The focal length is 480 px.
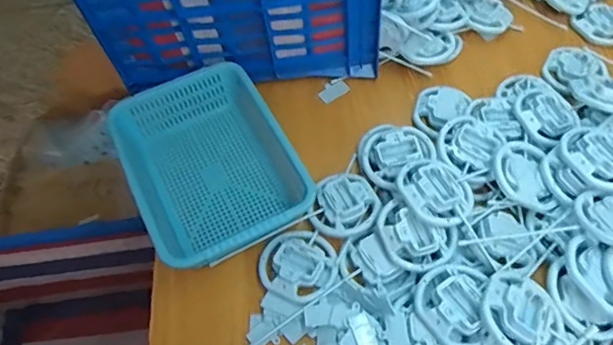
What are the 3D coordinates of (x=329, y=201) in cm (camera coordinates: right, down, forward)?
(3.3, 4.1, 69.0)

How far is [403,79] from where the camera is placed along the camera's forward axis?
2.744 feet

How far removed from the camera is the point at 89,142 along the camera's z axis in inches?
56.92

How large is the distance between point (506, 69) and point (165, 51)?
1.970 ft

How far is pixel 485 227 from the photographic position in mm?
649

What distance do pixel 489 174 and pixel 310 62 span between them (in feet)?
1.106

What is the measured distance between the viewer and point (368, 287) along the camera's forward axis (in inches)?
24.71

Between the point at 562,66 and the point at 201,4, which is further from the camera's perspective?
the point at 562,66

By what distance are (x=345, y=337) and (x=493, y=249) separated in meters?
0.222

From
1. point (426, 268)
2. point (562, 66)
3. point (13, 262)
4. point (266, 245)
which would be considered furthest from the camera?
point (13, 262)

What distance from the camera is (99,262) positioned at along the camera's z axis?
1.227 m

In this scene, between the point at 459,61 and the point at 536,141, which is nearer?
the point at 536,141

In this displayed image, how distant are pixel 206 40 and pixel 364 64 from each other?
0.261 m

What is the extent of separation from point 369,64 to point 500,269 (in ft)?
1.289

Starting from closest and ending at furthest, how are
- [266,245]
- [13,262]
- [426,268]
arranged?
[426,268] < [266,245] < [13,262]

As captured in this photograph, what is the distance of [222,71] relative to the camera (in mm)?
759

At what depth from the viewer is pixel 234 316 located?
2.075ft

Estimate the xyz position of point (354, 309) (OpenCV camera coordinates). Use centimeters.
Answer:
(6.0, 17.3, 60.9)

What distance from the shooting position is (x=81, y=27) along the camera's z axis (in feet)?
6.903

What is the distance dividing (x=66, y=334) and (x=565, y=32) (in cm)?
148.7

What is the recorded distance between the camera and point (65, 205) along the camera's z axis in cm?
135.3

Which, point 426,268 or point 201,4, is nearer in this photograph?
point 426,268

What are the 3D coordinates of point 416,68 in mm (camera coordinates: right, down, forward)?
(187, -177, 824)
